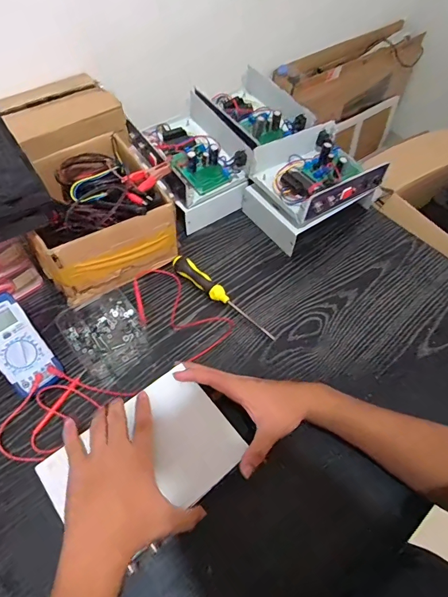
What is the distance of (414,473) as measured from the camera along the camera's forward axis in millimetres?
472

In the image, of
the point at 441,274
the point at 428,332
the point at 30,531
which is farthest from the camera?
the point at 441,274

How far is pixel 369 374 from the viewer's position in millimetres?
598

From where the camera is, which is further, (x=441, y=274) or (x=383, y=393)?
(x=441, y=274)

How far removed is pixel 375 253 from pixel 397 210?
5.30 inches

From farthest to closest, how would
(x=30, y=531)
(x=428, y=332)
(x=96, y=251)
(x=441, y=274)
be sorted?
(x=441, y=274) → (x=428, y=332) → (x=96, y=251) → (x=30, y=531)

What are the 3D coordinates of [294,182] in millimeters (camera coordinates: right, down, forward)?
(123, -202, 675)

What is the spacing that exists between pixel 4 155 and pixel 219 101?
1.558 ft

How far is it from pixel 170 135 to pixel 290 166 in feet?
0.78

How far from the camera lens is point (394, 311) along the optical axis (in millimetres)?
656

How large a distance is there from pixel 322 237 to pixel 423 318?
0.736 feet

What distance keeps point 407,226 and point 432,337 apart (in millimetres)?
251

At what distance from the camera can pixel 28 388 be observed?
525 millimetres

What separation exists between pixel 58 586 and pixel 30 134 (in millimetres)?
971

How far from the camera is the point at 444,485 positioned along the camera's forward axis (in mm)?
455

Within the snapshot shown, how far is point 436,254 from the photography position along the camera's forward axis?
72.9 cm

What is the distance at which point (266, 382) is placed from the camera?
1.654 feet

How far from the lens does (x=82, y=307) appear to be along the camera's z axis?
616mm

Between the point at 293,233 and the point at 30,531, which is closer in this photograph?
the point at 30,531

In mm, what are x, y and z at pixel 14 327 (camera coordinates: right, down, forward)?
(-283, 39, 522)

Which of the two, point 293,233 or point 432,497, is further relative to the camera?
point 293,233

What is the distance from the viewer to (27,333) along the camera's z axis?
529 mm

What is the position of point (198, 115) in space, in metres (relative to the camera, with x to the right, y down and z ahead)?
(-0.050, -0.357, 0.755)
